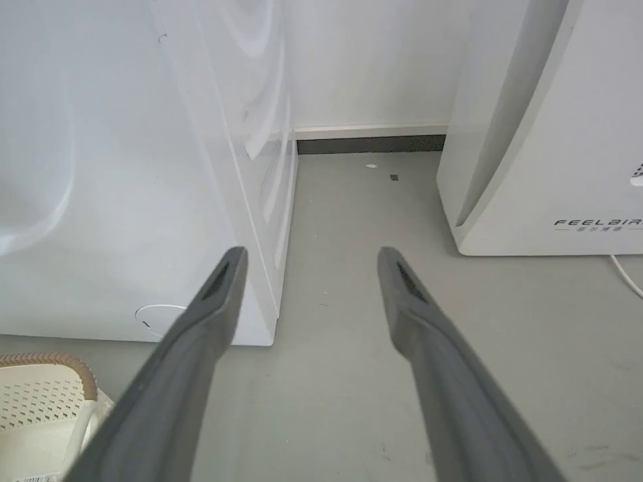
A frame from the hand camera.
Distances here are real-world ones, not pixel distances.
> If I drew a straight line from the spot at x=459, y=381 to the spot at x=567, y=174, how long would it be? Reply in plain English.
Approximately 46.3 cm.
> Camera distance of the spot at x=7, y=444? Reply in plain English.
40.6 cm from the camera.
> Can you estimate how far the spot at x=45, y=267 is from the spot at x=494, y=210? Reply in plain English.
Around 56.5 cm.
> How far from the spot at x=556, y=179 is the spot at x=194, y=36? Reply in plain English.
Somewhere around 44.6 cm.
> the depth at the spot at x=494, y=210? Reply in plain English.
48.1 cm from the camera.
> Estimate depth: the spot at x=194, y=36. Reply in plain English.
Around 20.3 cm.
